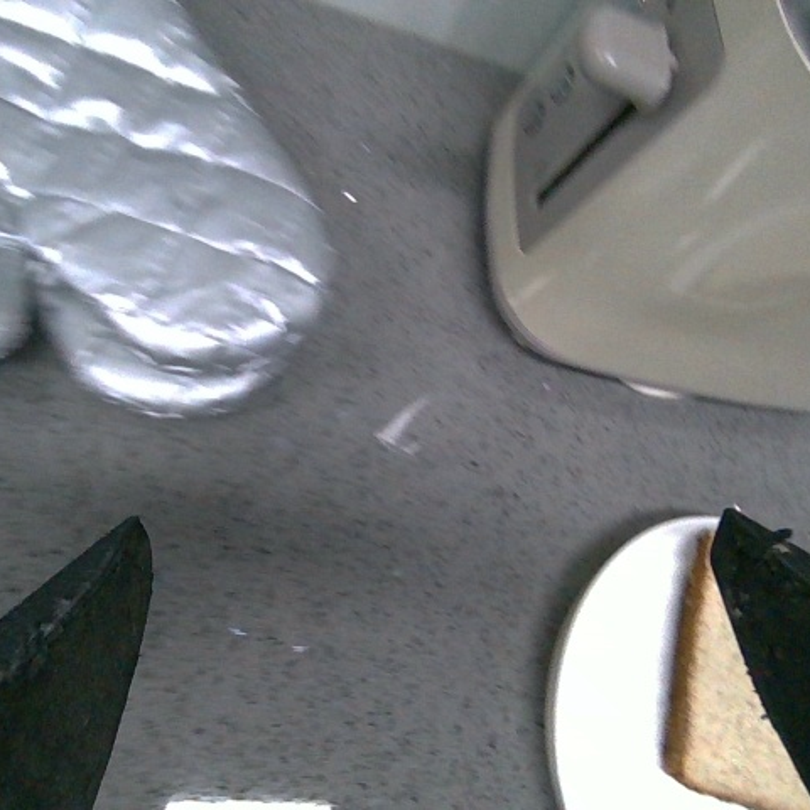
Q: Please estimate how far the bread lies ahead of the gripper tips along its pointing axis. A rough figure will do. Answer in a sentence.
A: Projected onto the approach axis, the distance from the fingertips to the bread comes to 3 inches.
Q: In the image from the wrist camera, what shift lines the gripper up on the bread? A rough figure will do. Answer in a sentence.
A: For the TCP to aim directly at the bread, the required in-plane correction is 6 inches to the right and 8 inches down.
